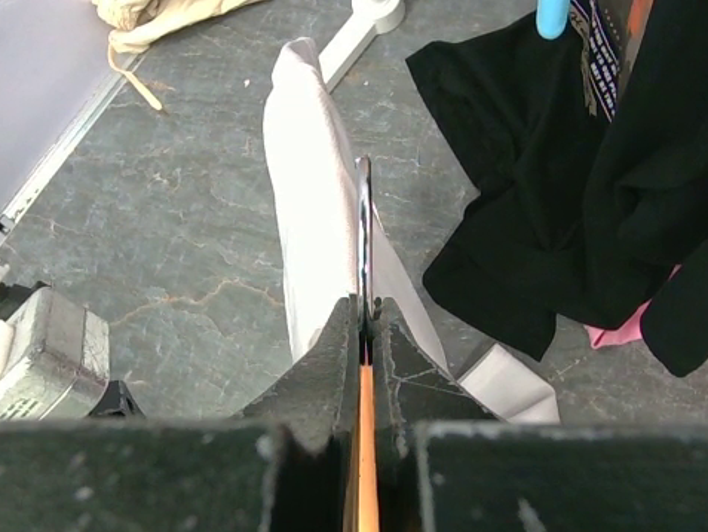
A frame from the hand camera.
Query: camera to pixel (192,271) distance pls
I need it in inches. Digits only.
Result: 24.4
Query: Would you say pixel (484,60) sits under 30 in away from the camera? (yes/no)
Result: Yes
Query: Compute the depth of pixel (677,24) in camera coordinates. I need it in inches. Digits only.
Result: 9.7
